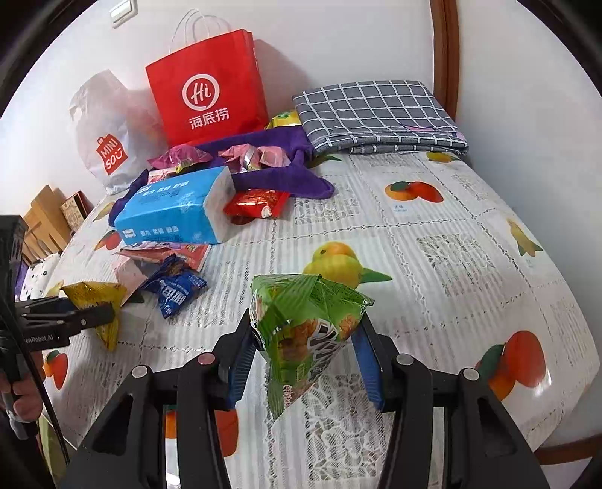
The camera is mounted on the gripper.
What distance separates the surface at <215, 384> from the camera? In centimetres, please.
6.5

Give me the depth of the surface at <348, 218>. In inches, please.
9.9

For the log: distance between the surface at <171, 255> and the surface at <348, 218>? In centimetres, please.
19.6

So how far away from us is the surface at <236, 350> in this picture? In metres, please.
0.080

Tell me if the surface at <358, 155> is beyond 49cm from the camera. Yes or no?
No.

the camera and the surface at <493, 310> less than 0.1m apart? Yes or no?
No.

